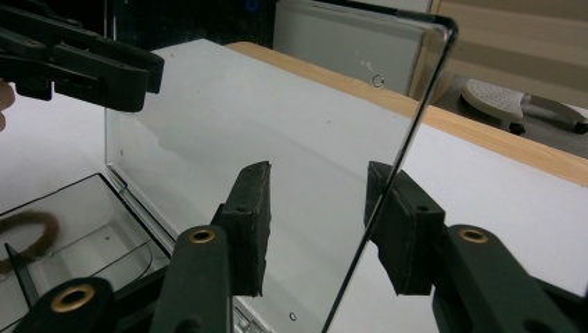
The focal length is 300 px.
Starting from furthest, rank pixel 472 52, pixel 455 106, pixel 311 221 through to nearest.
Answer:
pixel 455 106 → pixel 472 52 → pixel 311 221

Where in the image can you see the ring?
(28,236)

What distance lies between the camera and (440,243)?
7.0 centimetres

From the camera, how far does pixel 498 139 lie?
361 mm

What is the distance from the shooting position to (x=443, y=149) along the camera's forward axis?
30.9 cm

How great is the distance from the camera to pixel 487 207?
0.24 m

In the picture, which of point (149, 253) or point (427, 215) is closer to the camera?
point (427, 215)

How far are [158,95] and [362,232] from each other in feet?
0.47

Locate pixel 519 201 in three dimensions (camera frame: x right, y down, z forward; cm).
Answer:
(18.9, 3.0, 25.0)

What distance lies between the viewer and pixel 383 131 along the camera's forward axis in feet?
0.25

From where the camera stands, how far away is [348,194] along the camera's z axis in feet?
0.28

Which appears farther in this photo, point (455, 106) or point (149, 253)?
point (455, 106)

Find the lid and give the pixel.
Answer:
(278, 118)

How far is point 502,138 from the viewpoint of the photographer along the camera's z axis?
36.3cm

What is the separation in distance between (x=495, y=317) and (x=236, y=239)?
0.05 meters

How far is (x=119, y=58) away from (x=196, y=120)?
0.249 feet

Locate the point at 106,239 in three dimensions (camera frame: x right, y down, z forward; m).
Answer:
(-0.133, 0.052, 0.213)

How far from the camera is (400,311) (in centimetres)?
17.7

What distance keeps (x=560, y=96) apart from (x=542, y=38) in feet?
0.72
